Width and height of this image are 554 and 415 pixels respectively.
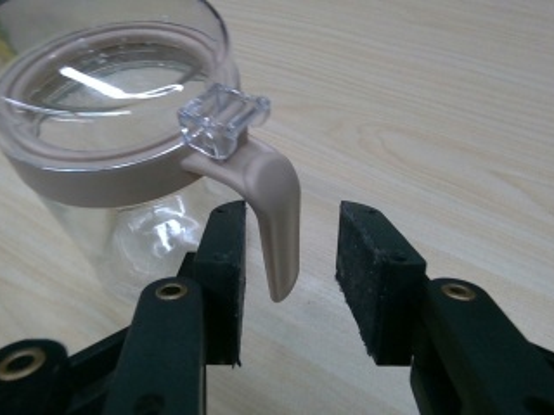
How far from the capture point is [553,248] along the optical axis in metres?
0.197

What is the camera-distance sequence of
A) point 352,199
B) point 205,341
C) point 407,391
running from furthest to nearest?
point 352,199 > point 407,391 > point 205,341

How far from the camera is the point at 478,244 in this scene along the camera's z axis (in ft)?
0.647

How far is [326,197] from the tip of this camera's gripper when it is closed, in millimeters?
105

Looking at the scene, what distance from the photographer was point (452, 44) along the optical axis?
12.40 inches

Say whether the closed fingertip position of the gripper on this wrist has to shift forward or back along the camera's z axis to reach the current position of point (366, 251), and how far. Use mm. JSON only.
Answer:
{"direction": "back", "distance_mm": 30}

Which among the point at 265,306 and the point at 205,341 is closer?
the point at 205,341

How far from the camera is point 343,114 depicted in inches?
10.14

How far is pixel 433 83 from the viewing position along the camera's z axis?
28.1 centimetres

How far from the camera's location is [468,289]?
0.236 ft

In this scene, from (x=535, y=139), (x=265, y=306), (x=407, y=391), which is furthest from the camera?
(x=535, y=139)

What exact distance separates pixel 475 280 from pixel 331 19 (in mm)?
259

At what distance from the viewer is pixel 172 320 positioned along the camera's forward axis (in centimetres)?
6.1

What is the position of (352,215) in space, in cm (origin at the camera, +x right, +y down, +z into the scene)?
(1.9, 0.2, 9.5)

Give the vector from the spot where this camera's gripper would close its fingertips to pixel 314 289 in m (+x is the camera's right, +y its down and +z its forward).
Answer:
(0.014, 0.033, 0.067)

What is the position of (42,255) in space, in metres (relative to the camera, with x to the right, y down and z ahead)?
(-0.120, 0.024, 0.186)

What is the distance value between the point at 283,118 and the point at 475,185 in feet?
0.408

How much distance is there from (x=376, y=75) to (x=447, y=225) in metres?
0.138

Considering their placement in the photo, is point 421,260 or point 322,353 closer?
point 421,260

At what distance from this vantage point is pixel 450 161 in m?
0.233

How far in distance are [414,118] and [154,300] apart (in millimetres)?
235

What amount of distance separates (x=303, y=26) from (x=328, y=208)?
0.199 meters

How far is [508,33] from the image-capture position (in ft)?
1.074

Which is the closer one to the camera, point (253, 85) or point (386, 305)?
point (386, 305)

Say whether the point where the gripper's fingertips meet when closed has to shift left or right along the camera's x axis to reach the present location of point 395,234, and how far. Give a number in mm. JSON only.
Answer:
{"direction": "right", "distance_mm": 23}

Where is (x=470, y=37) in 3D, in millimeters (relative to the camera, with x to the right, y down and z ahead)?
(163, -144, 323)

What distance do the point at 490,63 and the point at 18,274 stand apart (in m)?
0.350
